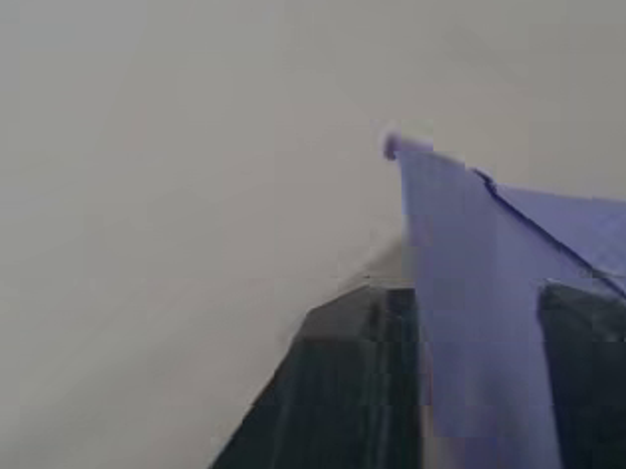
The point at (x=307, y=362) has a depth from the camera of 7.3 cm.
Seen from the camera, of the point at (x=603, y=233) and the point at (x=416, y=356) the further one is the point at (x=603, y=233).
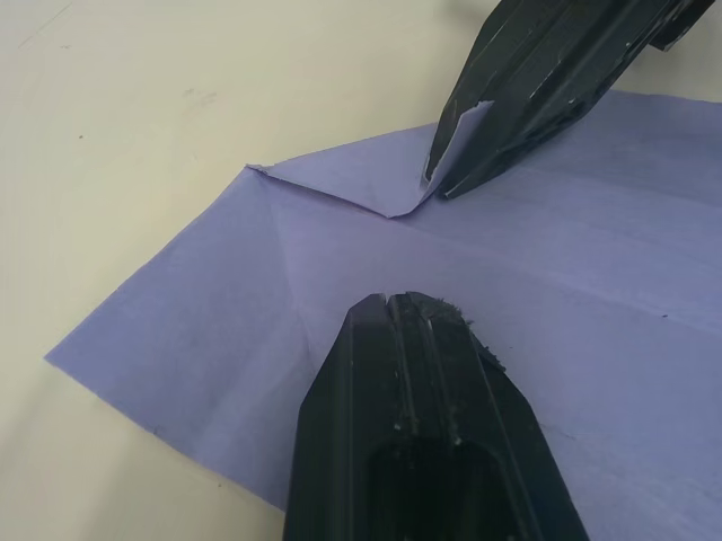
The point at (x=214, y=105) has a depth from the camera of 15.2 cm.
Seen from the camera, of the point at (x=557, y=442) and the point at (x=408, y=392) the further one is the point at (x=557, y=442).
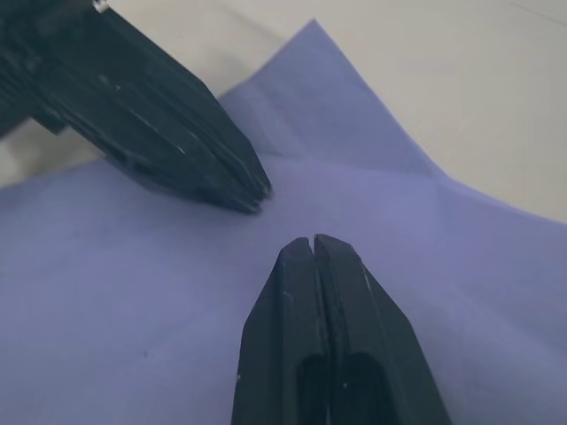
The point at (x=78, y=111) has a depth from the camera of 9.5 cm.
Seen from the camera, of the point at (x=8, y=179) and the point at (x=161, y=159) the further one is the point at (x=8, y=179).
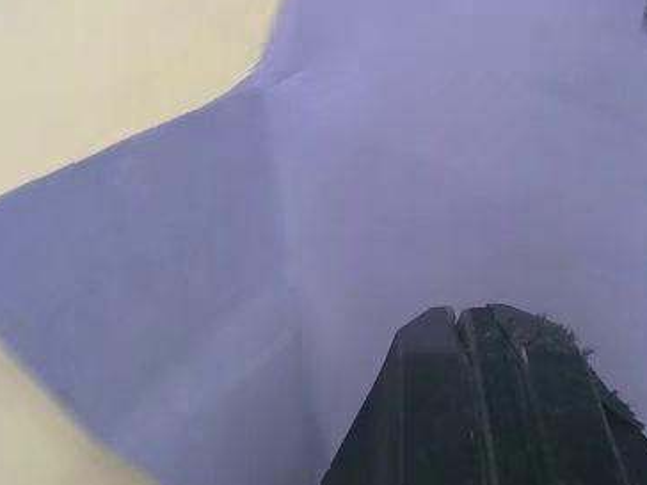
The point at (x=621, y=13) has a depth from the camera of 11.9 cm.
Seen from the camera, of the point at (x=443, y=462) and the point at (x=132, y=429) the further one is the point at (x=132, y=429).
